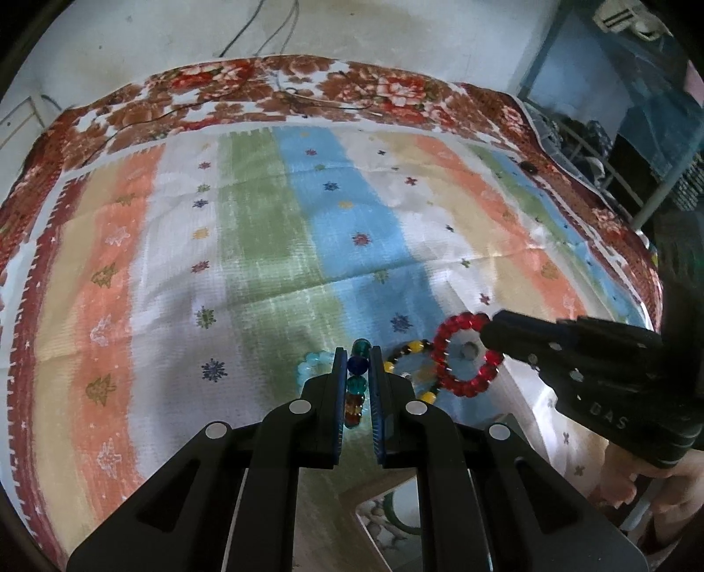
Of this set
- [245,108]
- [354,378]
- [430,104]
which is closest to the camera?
[354,378]

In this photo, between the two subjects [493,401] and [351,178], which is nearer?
[493,401]

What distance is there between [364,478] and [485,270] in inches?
12.30

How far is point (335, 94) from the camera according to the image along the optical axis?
628mm

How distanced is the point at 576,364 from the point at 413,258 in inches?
10.02

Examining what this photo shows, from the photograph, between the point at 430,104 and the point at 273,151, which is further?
the point at 430,104

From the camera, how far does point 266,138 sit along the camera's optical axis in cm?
42.9

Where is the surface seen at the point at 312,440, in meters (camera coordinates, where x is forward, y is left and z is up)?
(0.070, 0.013, -0.044)

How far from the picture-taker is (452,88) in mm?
754

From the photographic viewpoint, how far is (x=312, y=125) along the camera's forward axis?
0.496m

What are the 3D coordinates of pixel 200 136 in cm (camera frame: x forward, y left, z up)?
(40.2, 30.5, 30.2)

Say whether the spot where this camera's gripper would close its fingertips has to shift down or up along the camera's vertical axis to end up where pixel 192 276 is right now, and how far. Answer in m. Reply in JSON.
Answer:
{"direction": "up", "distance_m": 0.050}

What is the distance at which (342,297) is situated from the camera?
27.9 cm

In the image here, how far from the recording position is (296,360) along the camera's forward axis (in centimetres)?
23.4

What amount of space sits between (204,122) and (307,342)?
1.759 feet

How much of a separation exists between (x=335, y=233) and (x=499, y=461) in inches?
11.84

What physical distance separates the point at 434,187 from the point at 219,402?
0.448 metres

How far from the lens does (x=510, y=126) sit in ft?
2.746

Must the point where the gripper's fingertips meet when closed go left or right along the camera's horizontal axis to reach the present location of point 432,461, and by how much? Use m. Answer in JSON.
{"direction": "right", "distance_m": 0.019}

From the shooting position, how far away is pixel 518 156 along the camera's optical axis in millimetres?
761

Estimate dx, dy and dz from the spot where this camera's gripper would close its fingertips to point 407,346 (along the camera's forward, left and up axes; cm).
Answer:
(13.3, -5.1, -2.1)

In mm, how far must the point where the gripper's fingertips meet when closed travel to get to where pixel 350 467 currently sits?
129

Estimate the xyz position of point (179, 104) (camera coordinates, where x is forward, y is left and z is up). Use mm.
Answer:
(458, 458, 481)

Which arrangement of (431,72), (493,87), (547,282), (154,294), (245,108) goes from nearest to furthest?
(154,294)
(547,282)
(245,108)
(431,72)
(493,87)

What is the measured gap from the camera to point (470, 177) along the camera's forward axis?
517 mm

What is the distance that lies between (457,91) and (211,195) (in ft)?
3.144

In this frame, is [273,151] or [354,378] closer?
[354,378]
